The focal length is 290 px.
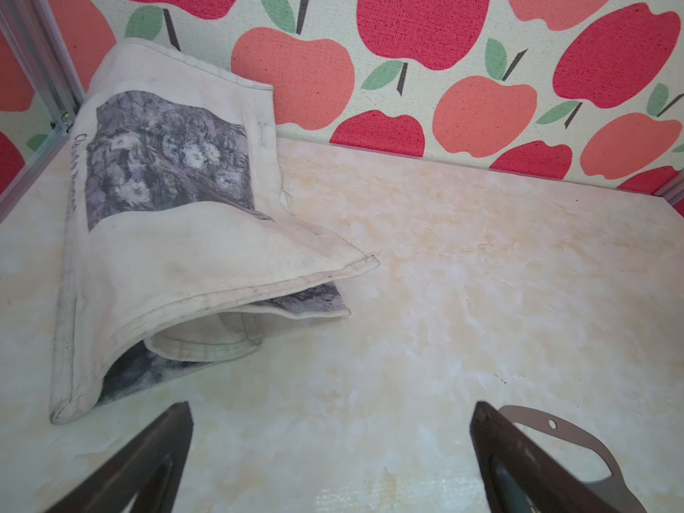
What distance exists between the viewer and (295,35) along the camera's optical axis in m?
0.386

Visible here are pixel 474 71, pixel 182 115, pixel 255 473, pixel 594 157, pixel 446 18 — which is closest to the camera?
pixel 255 473

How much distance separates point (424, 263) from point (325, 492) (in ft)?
0.841

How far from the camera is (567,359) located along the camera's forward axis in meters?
0.346

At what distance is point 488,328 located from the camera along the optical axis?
0.346 metres

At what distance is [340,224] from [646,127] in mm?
653

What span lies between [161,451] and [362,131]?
0.502m

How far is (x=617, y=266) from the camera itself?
474 millimetres

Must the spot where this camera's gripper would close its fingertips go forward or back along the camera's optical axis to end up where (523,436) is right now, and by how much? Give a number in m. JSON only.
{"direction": "back", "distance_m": 0.018}

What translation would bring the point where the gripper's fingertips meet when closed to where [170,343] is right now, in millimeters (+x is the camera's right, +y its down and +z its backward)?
(-125, 12, -115)

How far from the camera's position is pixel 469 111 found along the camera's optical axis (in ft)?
1.660

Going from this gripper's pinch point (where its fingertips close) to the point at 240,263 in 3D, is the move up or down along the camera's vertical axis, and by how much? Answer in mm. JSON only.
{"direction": "up", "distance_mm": 44}

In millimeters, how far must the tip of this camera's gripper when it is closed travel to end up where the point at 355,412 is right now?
181

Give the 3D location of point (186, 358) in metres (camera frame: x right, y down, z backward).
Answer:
(-0.122, 0.074, -0.221)

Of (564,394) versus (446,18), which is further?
(446,18)

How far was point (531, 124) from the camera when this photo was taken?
1.780ft

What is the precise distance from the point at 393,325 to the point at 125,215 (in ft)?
0.858

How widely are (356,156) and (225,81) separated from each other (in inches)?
8.60

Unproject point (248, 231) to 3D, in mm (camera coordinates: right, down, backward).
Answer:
(-78, -20, -236)

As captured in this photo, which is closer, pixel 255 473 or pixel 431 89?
pixel 255 473

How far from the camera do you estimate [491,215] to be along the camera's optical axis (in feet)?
1.558

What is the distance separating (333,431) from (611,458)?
0.275 m

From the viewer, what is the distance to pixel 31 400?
205 millimetres

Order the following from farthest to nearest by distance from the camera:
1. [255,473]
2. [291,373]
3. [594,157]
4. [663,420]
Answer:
[594,157] > [663,420] > [291,373] > [255,473]

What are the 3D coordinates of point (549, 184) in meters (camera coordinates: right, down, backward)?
(0.406, -0.132, -0.580)

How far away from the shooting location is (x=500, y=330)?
34.7 cm
